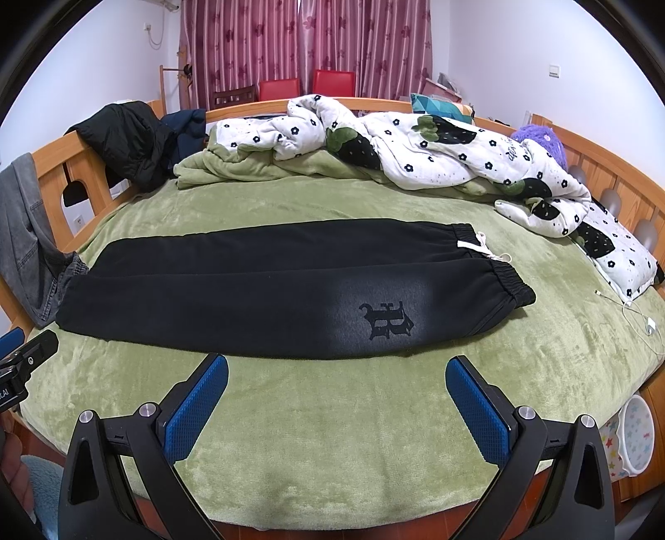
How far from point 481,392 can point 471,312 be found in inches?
11.81

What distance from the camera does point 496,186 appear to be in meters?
0.662

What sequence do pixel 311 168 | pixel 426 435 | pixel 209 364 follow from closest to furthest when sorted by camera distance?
pixel 209 364 < pixel 426 435 < pixel 311 168

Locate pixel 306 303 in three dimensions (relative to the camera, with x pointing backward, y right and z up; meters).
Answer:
(-0.350, -0.042, -0.028)

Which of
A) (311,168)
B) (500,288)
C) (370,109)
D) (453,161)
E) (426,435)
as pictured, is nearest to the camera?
(426,435)

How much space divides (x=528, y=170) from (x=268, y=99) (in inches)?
82.25

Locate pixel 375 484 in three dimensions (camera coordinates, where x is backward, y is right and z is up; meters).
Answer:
(-0.201, 0.039, -0.207)

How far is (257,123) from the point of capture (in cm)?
88.5

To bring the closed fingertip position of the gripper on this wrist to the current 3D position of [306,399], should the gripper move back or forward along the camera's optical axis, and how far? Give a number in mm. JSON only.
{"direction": "forward", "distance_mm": 145}

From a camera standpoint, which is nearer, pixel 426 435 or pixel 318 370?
pixel 426 435

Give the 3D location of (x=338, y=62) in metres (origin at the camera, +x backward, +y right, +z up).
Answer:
(-1.661, 0.014, 1.975)

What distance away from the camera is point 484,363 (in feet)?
0.995

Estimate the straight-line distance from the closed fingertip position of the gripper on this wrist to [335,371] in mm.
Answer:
189

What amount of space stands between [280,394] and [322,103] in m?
0.826

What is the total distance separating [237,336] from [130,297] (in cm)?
25.4

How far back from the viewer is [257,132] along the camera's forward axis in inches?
27.64

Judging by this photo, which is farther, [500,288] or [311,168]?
[311,168]

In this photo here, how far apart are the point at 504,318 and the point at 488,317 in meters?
0.059

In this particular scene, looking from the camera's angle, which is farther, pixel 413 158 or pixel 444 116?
pixel 444 116

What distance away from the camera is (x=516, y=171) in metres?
0.600

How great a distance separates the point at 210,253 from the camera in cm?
47.5

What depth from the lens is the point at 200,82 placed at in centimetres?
159.3

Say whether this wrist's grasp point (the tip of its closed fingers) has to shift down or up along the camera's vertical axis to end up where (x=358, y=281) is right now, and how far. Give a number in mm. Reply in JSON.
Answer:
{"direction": "up", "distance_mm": 40}

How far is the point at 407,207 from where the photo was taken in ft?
2.117

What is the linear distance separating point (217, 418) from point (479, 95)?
2355 mm

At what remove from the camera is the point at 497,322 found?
13.01 inches

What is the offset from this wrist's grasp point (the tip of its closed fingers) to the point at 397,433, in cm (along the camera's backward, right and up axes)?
(-11.5, 6.6, -12.9)
